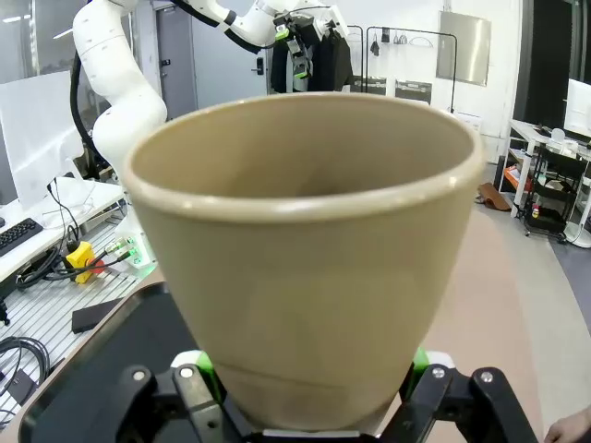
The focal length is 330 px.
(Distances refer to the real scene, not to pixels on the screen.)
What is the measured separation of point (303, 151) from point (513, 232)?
2.723m

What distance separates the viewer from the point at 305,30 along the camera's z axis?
2.001ft

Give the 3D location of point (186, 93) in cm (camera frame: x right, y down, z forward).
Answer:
(-165.5, -209.2, 452.3)

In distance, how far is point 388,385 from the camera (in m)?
0.086

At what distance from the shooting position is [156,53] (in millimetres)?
4266

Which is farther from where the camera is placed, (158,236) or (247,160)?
(247,160)

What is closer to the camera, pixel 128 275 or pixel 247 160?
pixel 247 160

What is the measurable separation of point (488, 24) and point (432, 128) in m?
4.116

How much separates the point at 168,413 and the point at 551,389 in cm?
170.7

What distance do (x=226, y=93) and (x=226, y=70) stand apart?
299 mm

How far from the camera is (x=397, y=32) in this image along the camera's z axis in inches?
123.72

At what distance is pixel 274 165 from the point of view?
0.359ft

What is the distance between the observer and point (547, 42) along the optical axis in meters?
2.649

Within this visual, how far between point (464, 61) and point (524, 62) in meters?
0.804

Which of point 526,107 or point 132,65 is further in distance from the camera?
point 526,107

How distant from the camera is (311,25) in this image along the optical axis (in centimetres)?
60.6

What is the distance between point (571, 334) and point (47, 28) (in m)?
5.004

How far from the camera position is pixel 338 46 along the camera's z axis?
318.9 cm

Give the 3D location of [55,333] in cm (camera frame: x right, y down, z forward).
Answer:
(-52.3, 22.1, 56.1)

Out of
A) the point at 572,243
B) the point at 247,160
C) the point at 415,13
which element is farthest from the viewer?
the point at 415,13

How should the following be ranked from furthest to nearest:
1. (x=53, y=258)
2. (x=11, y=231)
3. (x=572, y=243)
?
(x=572, y=243)
(x=11, y=231)
(x=53, y=258)

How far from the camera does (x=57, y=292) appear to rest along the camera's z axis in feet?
2.210

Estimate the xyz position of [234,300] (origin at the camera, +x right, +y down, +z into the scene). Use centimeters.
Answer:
(-1.2, 1.3, 6.1)
